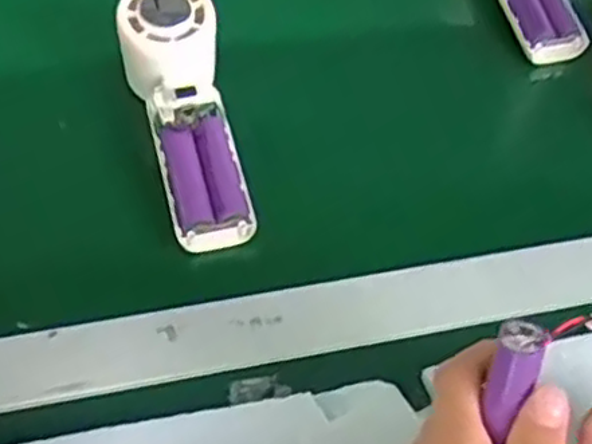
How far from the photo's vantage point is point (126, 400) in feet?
1.305

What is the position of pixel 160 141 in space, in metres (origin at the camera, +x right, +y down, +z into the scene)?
(-0.076, -0.044, 0.480)

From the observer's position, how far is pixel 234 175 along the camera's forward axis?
471 millimetres

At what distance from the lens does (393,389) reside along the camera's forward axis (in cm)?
39.5

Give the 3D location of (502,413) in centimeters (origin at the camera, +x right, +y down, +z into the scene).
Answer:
(7.6, 7.1, 30.5)

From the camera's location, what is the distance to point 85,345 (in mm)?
418

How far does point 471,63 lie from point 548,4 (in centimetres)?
6.0

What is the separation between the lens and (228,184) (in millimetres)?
468

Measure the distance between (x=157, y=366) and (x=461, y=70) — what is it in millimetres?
306

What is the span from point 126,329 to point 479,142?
274mm

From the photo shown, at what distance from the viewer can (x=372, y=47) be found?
0.609 meters

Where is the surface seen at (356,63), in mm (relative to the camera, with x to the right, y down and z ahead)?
(43, -110, 609)

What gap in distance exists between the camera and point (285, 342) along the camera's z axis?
42.1 cm

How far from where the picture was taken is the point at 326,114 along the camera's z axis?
1.989 feet

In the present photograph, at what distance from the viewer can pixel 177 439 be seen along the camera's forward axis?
0.378 metres

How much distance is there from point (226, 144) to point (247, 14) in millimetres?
180
